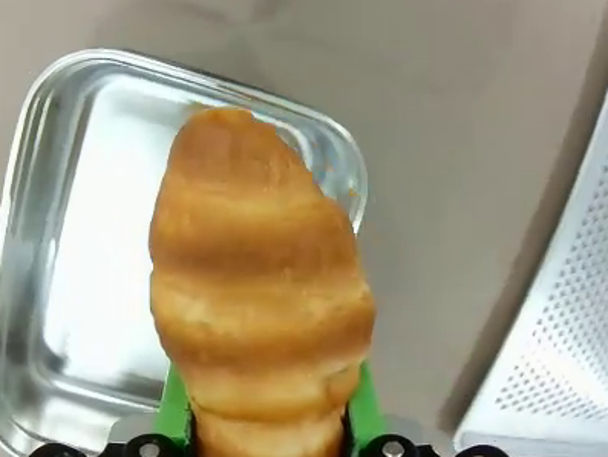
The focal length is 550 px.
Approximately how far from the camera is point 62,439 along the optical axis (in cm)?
23.2

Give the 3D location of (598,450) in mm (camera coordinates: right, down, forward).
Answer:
(222, 168, 355)

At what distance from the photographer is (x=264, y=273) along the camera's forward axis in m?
0.107

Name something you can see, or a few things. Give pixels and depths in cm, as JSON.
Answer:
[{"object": "croissant", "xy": [262, 290], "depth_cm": 10.6}, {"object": "container", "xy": [91, 290], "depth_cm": 25.1}]

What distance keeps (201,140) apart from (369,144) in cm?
15.3

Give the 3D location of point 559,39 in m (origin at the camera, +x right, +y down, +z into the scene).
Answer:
(0.132, -0.095, 0.252)

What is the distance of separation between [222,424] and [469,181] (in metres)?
0.198

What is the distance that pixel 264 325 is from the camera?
105 millimetres

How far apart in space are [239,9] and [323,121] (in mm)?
73

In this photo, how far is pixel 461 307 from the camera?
293 mm

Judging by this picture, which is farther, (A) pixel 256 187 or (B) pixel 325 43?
(B) pixel 325 43

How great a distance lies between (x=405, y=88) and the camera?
0.811ft

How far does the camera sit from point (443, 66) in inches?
9.72

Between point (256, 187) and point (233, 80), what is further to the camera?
point (233, 80)

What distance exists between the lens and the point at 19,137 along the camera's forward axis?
171 mm

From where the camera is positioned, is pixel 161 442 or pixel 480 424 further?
pixel 480 424

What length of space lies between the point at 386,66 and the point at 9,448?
0.243m

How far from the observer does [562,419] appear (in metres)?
0.341
